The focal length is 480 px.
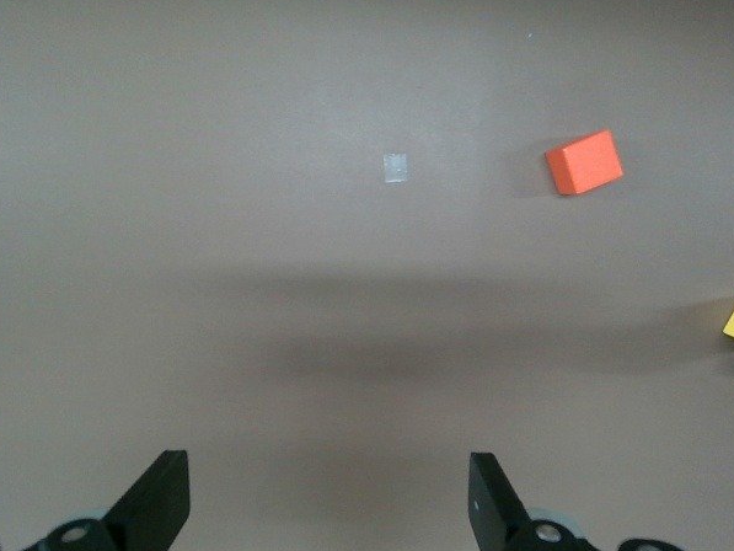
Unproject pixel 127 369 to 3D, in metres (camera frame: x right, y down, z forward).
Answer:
(-0.287, 0.113, 0.562)

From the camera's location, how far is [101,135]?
511mm

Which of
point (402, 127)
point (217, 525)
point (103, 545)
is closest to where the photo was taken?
point (103, 545)

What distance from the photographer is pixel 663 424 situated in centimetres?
57.4

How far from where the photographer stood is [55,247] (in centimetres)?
53.5

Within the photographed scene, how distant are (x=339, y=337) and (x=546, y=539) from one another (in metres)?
0.458

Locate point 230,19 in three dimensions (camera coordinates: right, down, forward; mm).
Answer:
(-140, -263, 487)

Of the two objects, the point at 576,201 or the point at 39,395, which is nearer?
the point at 576,201

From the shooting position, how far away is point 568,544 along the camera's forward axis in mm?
100

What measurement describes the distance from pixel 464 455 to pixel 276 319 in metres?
0.283

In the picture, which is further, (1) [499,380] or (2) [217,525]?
(2) [217,525]

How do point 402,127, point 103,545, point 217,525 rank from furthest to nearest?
point 217,525 → point 402,127 → point 103,545

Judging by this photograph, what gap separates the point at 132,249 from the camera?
536mm

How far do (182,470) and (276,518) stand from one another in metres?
0.523

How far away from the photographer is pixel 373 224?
1.735 feet

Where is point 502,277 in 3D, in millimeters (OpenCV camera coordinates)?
(152, 2, 539)

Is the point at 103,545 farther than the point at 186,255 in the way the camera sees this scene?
No

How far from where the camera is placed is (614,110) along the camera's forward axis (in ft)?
1.649

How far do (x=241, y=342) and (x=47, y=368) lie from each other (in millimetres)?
241

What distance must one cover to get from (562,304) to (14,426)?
679 mm

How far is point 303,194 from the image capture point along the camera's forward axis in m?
0.523

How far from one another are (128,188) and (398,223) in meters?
0.302

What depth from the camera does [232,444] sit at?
0.579 meters
